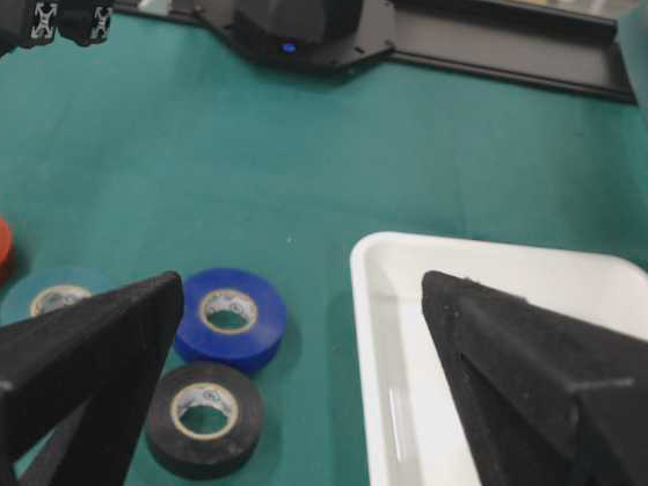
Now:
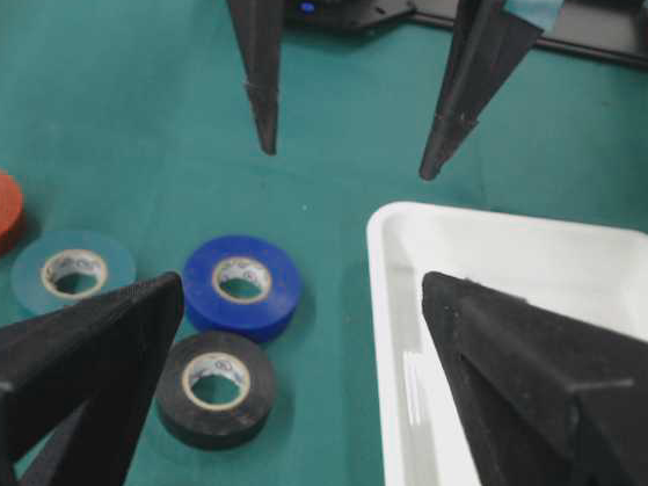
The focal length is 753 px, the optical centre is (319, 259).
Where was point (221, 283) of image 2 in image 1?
[209, 315]
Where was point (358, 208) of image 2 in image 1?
[341, 240]
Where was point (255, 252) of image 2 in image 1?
[241, 284]
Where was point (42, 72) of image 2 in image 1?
[30, 114]
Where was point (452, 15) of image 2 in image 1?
[429, 53]
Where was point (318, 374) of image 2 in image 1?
[305, 402]
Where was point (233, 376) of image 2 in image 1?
[221, 406]
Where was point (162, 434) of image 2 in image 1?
[151, 464]
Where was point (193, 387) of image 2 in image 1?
[181, 418]
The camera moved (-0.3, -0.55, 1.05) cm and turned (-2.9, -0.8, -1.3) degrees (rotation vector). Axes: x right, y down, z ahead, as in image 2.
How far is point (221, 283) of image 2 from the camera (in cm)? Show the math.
Same point in image 1: (209, 315)
Lens distortion: small
With the camera's turn undone = (209, 315) rotated by (2.9, 0.8, 1.3) degrees = (219, 274)
Parallax in y = 274 - 283 = -9 px, too small to triangulate
Estimated depth ~ 47.0 cm
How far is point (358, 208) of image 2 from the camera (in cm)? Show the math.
Same point in image 1: (341, 240)
Lens distortion: small
With the camera's turn undone = (341, 240) rotated by (2.9, 0.8, 1.3) degrees = (352, 202)
Parallax in x = 352 - 358 = -6 px, too small to triangulate
Estimated depth ~ 54.0 cm
